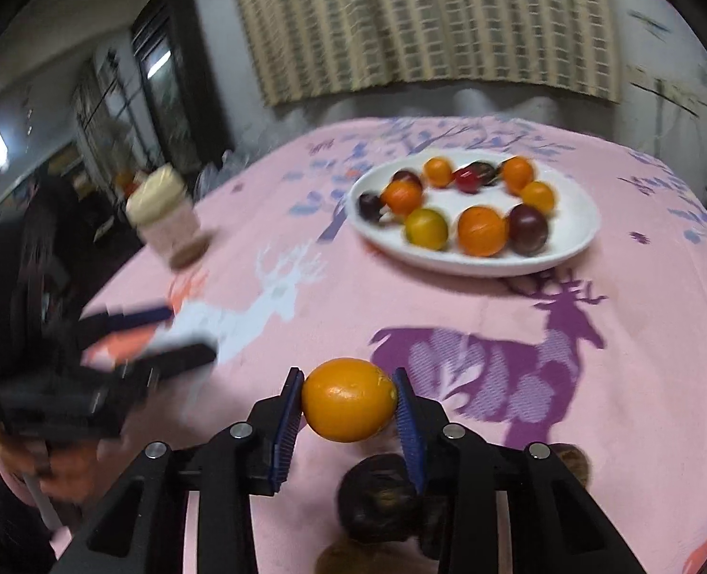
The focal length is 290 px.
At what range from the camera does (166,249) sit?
1.020ft

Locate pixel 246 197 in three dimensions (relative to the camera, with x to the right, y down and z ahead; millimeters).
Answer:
(-176, -151, 448)

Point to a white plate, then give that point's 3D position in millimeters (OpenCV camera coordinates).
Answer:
(580, 245), at (169, -34, 169)

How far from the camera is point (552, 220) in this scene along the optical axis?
243mm

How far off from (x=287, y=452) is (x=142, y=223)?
0.336 m

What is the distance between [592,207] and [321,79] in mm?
1168

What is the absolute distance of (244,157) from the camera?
1432 mm

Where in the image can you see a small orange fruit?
[349, 399]

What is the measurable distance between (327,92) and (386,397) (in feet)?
4.117

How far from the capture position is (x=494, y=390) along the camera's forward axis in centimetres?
14.7

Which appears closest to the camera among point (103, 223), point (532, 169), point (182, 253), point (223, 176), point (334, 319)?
point (334, 319)

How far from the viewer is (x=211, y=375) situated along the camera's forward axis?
200 mm

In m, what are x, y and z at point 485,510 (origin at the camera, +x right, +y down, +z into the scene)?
(0.029, 0.048, 0.045)

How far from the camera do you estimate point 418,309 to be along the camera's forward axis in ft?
0.670

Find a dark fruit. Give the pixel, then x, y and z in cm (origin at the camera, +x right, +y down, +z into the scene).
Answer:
(380, 499), at (1.2, 9.2, 10.2)

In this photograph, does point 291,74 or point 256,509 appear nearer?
point 256,509

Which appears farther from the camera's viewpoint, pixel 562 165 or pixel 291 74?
pixel 291 74

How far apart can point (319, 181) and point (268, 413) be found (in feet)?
1.302

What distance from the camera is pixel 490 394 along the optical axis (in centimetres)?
14.5

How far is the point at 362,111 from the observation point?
106.5 cm
